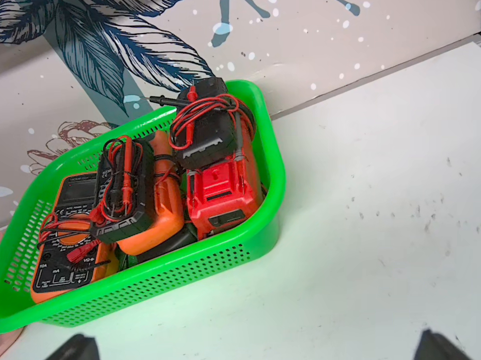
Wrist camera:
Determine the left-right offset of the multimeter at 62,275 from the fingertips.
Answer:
217 millimeters left.
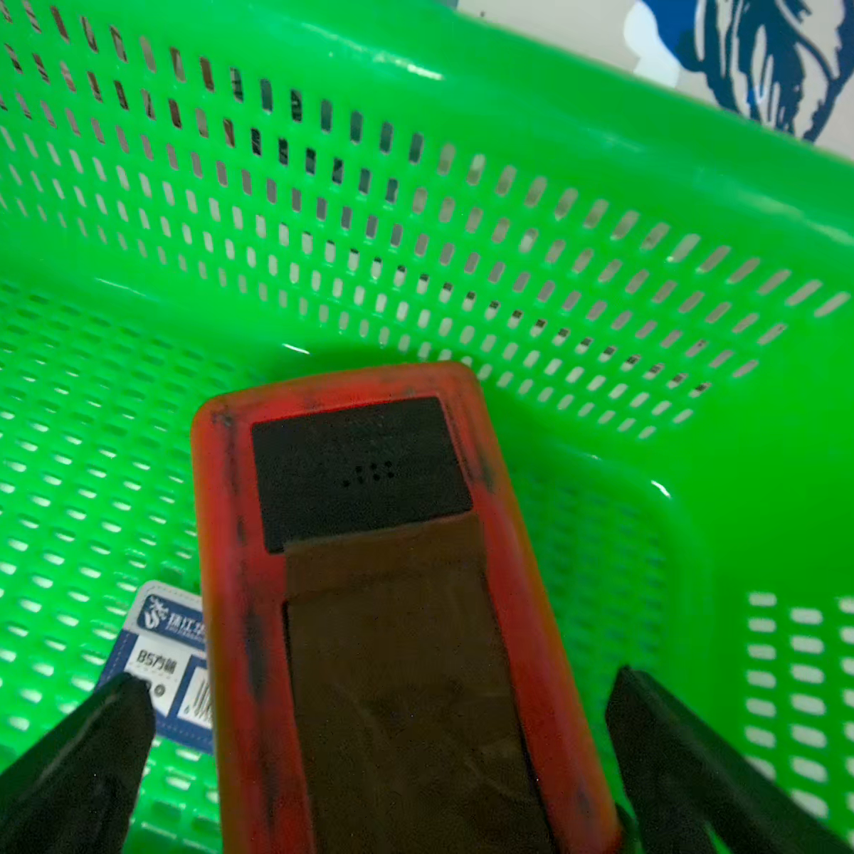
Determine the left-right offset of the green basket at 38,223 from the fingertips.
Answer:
117 millimeters left.
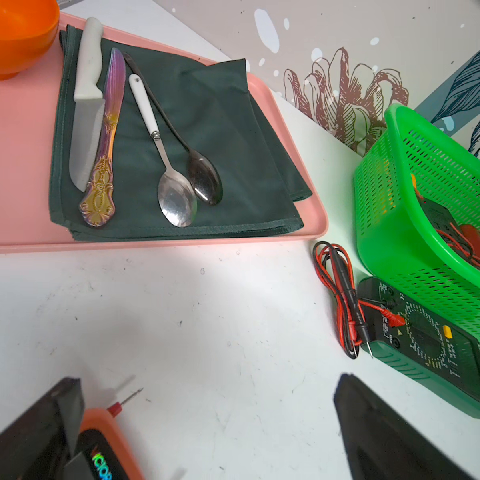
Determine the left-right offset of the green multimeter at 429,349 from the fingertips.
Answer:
225 millimeters right.
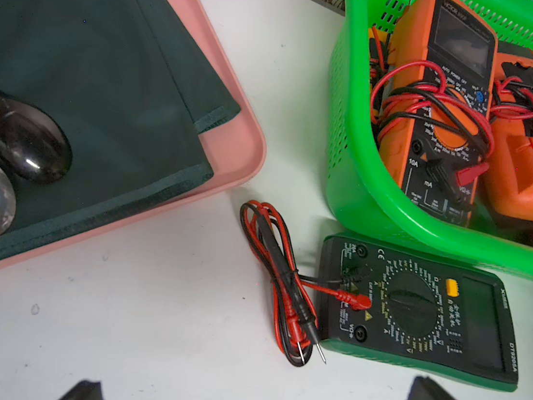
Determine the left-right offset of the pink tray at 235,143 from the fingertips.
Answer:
17 millimeters left.
